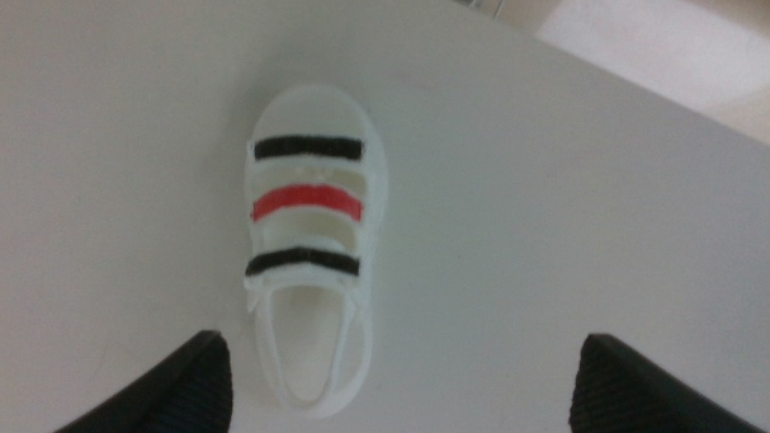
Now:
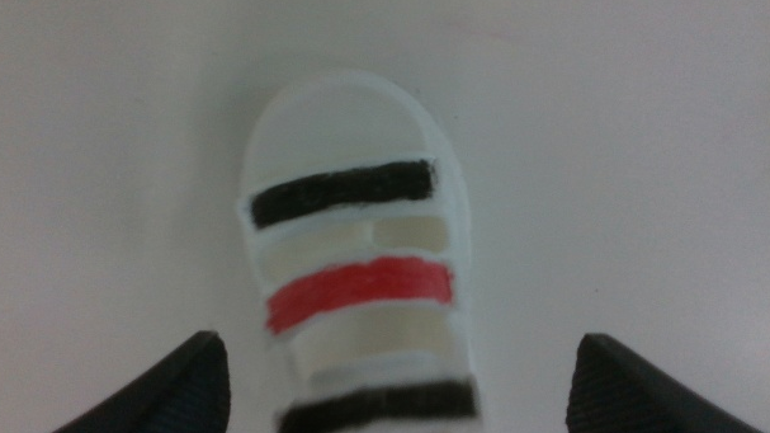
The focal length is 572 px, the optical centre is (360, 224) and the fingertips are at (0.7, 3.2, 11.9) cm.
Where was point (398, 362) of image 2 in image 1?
[322, 241]
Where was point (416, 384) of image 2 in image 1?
[329, 251]
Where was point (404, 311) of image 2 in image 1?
[331, 218]
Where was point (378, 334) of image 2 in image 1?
[313, 224]
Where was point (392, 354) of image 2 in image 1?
[319, 237]
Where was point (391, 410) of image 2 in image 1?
[312, 259]
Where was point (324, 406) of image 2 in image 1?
[274, 254]
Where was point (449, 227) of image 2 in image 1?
[368, 184]
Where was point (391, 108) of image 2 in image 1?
[348, 111]
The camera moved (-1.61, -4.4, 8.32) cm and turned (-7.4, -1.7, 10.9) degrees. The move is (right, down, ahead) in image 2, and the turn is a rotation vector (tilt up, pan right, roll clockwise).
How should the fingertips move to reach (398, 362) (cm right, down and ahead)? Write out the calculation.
In image 1: (322, 241)
Lens distortion: small
Corrected for the turn = (322, 241) rotated by (7.4, 1.7, -10.9) degrees = (336, 173)
Shift in y = 173 - 362 = -189 px
Pixels from centre = 173 - 224 = -51 px
Depth = (focal length · move down - pixels from centre · move ahead) / shift = (572 · (-4.4) - (-51) · 8.32) / (-189) = (-2516.8 - (-424.32)) / (-189) = -2092.48 / (-189) = 11.1 cm
Right of the camera = (x - centre x) · depth / focal length = (398 - 360) · 11.1 / 572 = 0.7 cm
Down from the camera = (y - centre y) · depth / focal length = (362 - 224) · 11.1 / 572 = 2.7 cm
From the fingertips = (right, down, depth) - fingertips = (0.7, 2.7, 11.1) - (0.7, 3.2, 11.9) = (0.0, -0.5, -0.8) cm
Would closing now pinch that exact spot? yes
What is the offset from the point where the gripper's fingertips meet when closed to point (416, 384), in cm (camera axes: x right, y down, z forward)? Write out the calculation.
In image 1: (329, 251)
Lens distortion: small
Corrected for the turn = (329, 251) rotated by (7.4, 1.7, -10.9) degrees = (345, 181)
Shift in y = 181 - 384 = -203 px
Pixels from centre = 181 - 224 = -43 px
Depth = (focal length · move down - pixels from centre · move ahead) / shift = (572 · (-4.4) - (-43) · 8.32) / (-203) = (-2516.8 - (-357.76)) / (-203) = -2159.04 / (-203) = 10.6 cm
Right of the camera = (x - centre x) · depth / focal length = (416 - 360) · 10.6 / 572 = 1.0 cm
Down from the camera = (y - centre y) · depth / focal length = (384 - 224) · 10.6 / 572 = 3.0 cm
From the fingertips = (right, down, depth) - fingertips = (1.0, 3.0, 10.6) - (0.7, 3.2, 11.9) = (0.3, -0.2, -1.3) cm
Would closing now pinch that exact spot? yes
